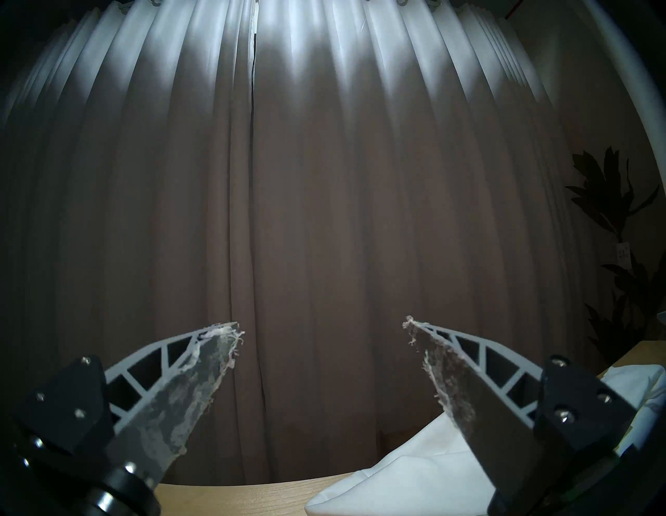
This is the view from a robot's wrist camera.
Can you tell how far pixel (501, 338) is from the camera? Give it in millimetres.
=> Approx. 979 mm.
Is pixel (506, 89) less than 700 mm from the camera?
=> No.
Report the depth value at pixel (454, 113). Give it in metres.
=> Approx. 1.132 m.
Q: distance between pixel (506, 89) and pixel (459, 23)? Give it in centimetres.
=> Approx. 51.3 cm.
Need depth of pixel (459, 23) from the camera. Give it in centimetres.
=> Approx. 121.1 cm.
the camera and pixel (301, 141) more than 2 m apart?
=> No.
